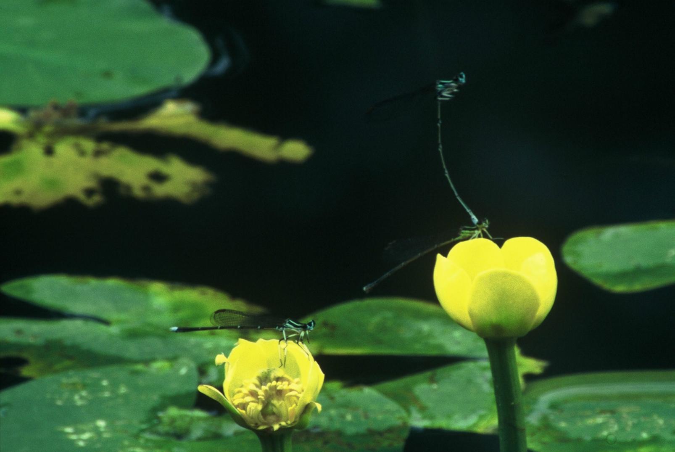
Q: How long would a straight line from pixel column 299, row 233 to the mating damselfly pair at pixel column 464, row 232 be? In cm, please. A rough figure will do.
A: 15 cm
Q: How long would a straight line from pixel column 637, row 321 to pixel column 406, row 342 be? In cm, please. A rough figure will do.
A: 8 cm
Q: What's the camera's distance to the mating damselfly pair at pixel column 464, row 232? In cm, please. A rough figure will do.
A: 31 cm
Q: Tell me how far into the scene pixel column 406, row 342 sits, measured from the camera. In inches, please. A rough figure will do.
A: 15 in
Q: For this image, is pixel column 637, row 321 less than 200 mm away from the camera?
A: no
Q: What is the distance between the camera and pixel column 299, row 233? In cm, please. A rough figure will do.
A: 45 cm
